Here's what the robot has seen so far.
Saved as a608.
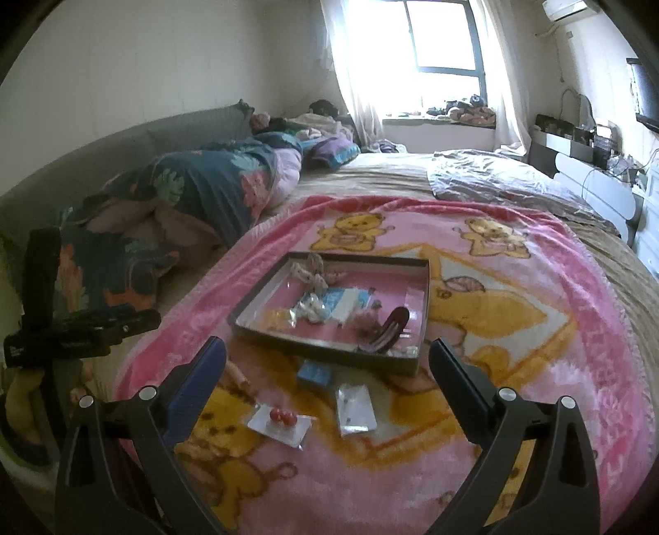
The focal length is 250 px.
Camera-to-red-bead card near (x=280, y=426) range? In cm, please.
24
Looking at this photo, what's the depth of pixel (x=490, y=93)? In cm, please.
196
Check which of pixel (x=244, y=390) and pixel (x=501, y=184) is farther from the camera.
pixel (x=501, y=184)
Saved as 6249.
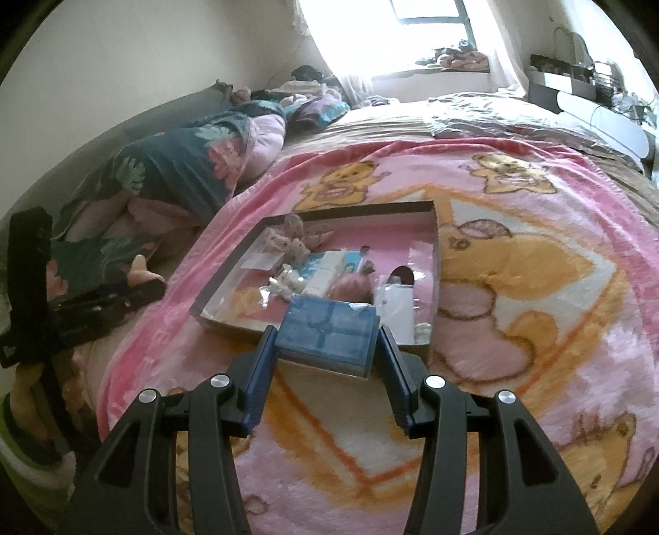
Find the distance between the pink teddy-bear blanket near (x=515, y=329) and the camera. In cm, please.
19
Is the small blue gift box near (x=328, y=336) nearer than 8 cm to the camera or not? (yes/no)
no
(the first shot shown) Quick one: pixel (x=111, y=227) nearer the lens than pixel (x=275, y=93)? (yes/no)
yes
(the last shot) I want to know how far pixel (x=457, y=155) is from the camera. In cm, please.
49
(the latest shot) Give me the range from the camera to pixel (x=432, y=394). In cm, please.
7
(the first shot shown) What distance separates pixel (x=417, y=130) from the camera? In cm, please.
235
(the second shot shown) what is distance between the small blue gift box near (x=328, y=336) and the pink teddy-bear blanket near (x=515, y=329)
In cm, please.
20
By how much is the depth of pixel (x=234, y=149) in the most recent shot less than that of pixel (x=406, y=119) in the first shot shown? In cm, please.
175
